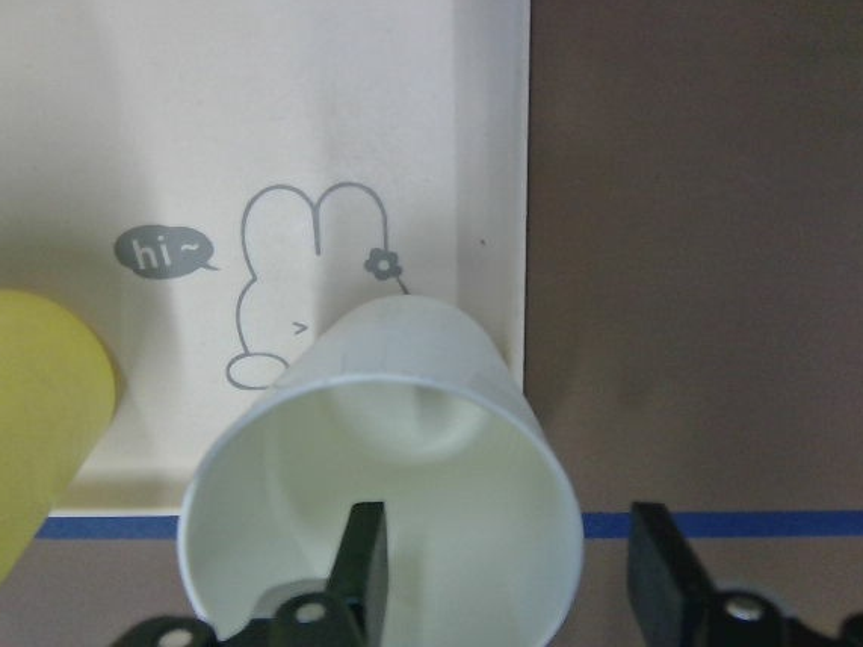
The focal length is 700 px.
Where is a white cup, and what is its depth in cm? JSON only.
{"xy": [404, 411], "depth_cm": 21.7}
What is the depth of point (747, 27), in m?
0.187
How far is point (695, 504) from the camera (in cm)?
23.0
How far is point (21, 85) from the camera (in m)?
0.187
